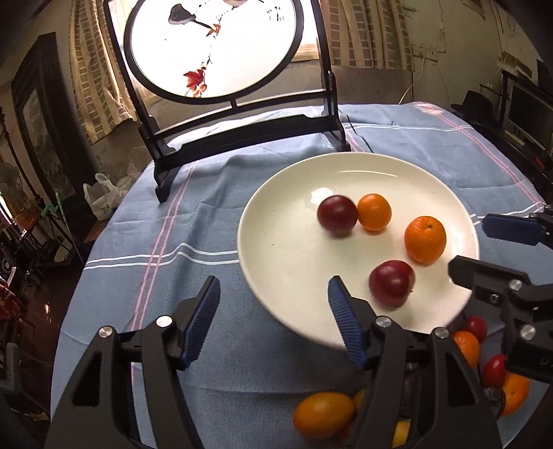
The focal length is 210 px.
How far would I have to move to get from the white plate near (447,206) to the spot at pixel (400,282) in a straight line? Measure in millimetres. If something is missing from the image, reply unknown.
142

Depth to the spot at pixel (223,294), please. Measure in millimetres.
200

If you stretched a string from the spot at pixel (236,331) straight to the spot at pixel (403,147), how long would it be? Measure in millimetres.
402

